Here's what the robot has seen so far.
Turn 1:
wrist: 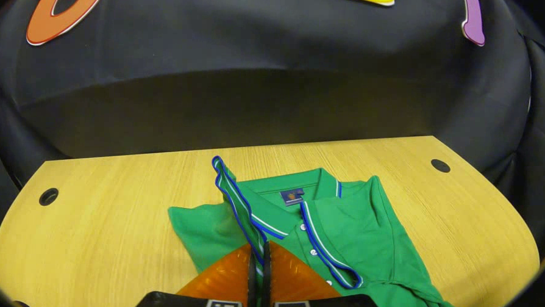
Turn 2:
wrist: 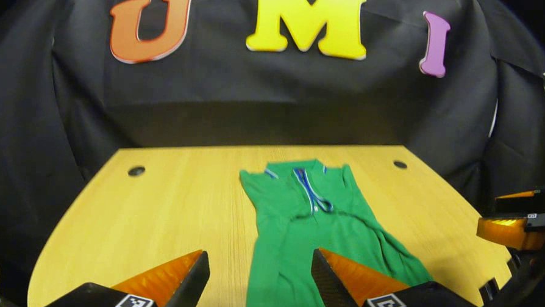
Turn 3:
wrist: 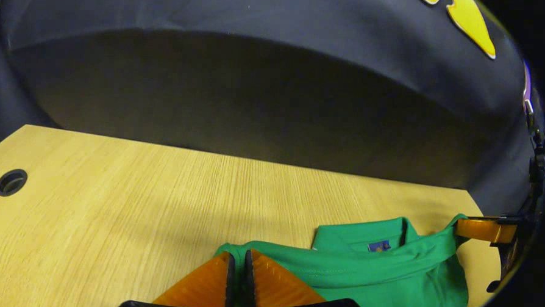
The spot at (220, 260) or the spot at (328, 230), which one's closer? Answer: The spot at (220, 260) is nearer the lens.
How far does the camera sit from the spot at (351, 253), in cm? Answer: Approximately 16.6 cm.
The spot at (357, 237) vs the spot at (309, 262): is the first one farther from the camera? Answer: yes
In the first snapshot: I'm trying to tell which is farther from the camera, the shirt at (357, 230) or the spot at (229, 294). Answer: That's the shirt at (357, 230).
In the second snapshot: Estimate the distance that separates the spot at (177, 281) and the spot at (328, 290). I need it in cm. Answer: Estimated: 8.8 cm.
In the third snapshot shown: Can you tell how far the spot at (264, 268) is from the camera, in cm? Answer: About 10.8 cm from the camera.
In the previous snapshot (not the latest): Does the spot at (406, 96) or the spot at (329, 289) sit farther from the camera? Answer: The farther one is the spot at (406, 96).
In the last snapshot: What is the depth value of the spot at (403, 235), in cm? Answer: Approximately 19.8 cm.
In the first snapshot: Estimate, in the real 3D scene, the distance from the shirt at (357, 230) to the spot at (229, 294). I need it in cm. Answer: Close to 17.9 cm.
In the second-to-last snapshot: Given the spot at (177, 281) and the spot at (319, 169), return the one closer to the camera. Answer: The closer one is the spot at (177, 281).
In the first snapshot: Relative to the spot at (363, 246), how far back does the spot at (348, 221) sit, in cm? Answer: Looks like 2.8 cm.
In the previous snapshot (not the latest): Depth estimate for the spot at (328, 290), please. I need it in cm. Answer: The depth is 8.7 cm.
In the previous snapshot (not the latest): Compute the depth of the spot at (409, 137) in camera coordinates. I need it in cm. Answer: The depth is 67.8 cm.
